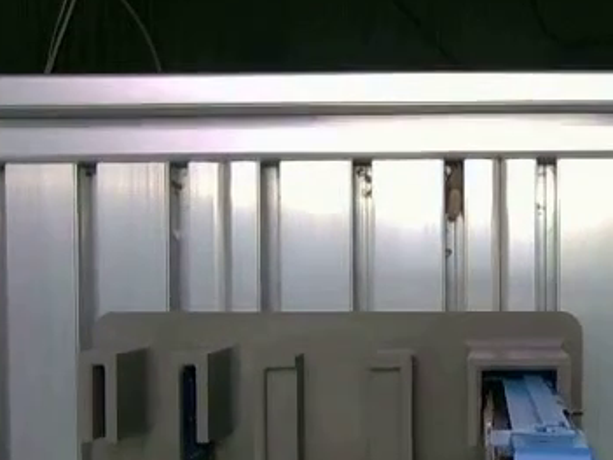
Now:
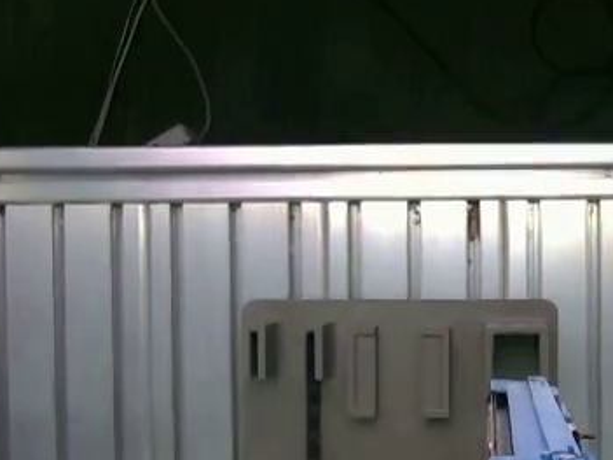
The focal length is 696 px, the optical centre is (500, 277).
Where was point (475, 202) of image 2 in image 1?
[458, 161]
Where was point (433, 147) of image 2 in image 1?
[392, 78]
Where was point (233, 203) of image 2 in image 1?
[83, 164]
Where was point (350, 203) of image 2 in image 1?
[264, 164]
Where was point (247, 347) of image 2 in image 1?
[89, 390]
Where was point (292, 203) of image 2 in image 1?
[175, 164]
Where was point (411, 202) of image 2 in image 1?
[358, 161]
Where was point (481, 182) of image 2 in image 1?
[466, 132]
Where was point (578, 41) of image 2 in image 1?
[585, 8]
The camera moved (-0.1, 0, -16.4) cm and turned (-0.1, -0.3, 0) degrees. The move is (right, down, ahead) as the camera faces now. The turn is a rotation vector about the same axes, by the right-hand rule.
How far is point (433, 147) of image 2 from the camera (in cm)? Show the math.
In image 1: (392, 78)
Lens distortion: small
With the camera's turn undone = (392, 78) rotated by (0.1, 0.3, 0) degrees = (396, 77)
Shift in y = 77 − 147 = -70 px
Pixels from centre = 77 − 277 = -200 px
Depth = (focal length × move down − pixels from centre × move ahead) ÷ shift = (696 × 0 − (-200) × (-16.4)) ÷ (-70) = (0 − 3280) ÷ (-70) = -3280 ÷ (-70) = 46.9 cm
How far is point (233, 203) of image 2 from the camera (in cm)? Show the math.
In image 1: (83, 164)
Lens distortion: small
With the camera's turn undone = (83, 164) rotated by (0.1, 0.3, 0) degrees = (88, 163)
Shift in x = 88 − 233 = -145 px
Pixels from centre = 88 − 500 = -412 px
Depth = (focal length × move right − pixels from centre × move ahead) ÷ shift = (696 × (-0.1) − (-412) × (-16.4)) ÷ (-145) = (-69.6 − 6756.8) ÷ (-145) = -6826.4 ÷ (-145) = 47.1 cm
